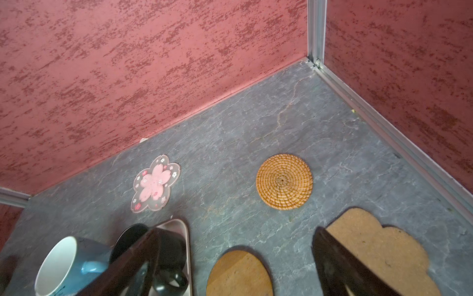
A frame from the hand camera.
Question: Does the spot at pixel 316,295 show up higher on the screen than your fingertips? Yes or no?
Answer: no

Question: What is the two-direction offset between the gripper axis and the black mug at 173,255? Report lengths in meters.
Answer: 0.108 m to the left, 0.204 m down

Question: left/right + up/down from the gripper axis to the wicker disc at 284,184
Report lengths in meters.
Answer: 0.097 m to the right, 0.118 m down

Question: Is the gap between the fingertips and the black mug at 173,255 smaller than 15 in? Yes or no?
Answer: yes

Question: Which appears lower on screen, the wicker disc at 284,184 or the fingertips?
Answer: the fingertips

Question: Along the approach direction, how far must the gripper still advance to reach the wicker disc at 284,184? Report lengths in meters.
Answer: ~0.193 m

